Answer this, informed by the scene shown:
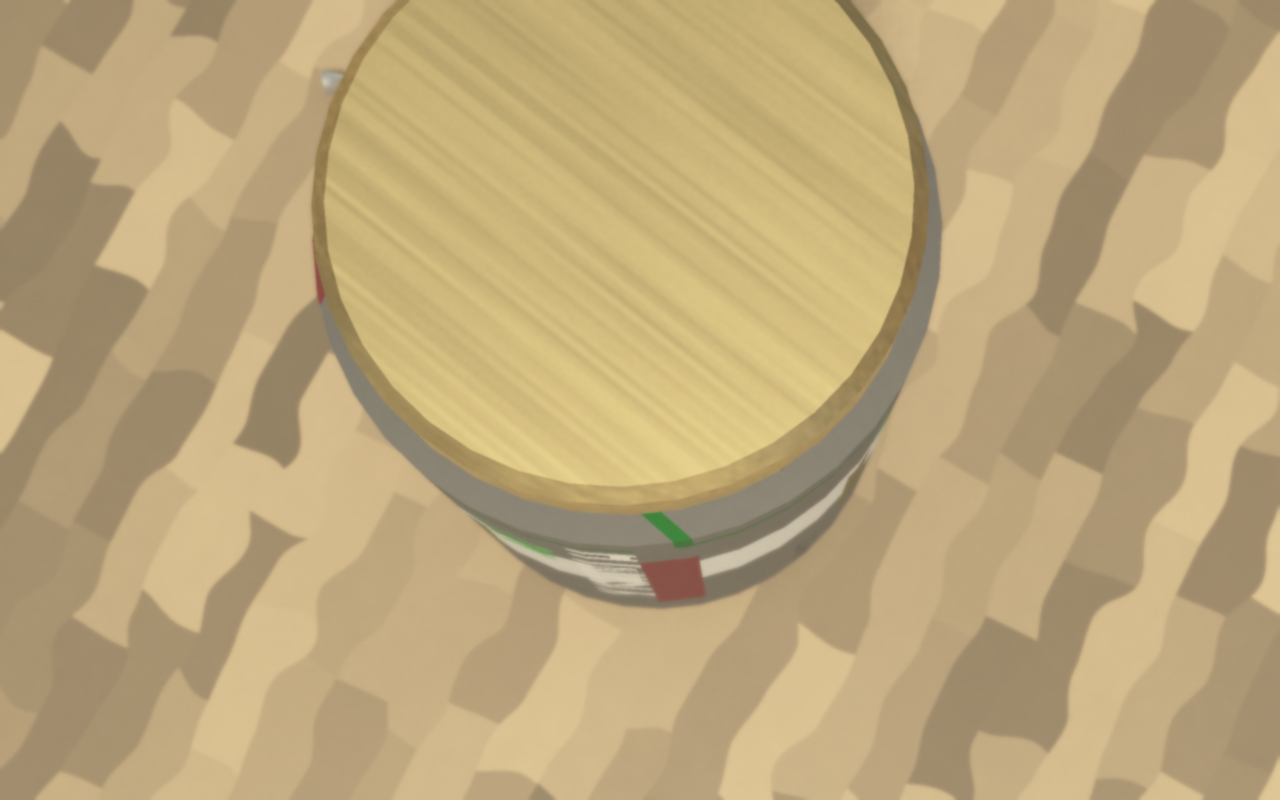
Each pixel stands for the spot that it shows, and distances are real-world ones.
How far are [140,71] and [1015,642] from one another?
7.93 inches

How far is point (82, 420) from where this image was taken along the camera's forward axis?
417mm

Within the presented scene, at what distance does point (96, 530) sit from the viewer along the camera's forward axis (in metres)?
0.414

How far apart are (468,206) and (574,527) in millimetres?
43

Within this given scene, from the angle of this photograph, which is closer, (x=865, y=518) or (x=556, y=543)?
(x=556, y=543)

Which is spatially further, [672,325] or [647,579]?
[647,579]

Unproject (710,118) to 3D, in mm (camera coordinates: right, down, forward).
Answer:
(9, -34, 266)

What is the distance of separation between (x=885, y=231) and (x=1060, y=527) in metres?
0.158

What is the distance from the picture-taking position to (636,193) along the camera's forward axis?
0.869 feet

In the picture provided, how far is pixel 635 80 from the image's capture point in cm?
26.7

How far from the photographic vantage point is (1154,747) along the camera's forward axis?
399 millimetres

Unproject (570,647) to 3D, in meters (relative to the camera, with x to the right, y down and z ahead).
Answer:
(-0.013, 0.046, 0.406)

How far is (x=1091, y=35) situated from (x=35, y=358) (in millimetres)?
213

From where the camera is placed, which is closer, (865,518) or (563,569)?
(563,569)

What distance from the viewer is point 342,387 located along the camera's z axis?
1.365 ft

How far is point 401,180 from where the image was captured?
26.6 cm

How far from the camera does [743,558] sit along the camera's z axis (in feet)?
1.082
